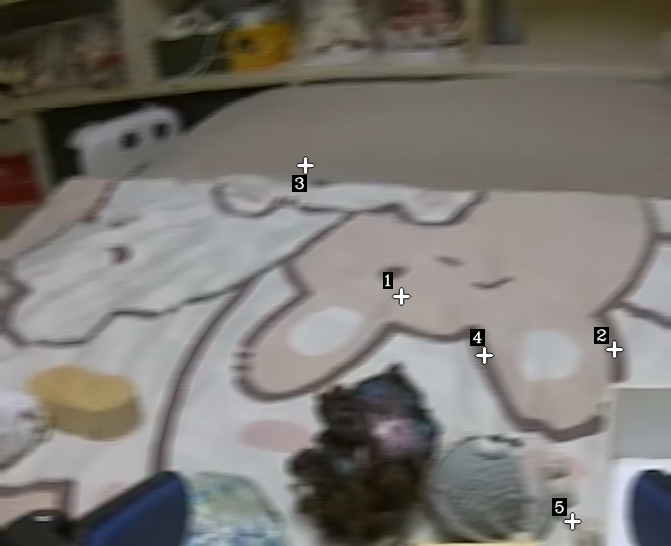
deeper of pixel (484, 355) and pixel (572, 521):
Pixel (484, 355)
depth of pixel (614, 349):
43.7 cm
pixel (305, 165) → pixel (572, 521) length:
61.8 cm
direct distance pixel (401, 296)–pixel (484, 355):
10.1 cm
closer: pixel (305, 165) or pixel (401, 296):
Pixel (401, 296)
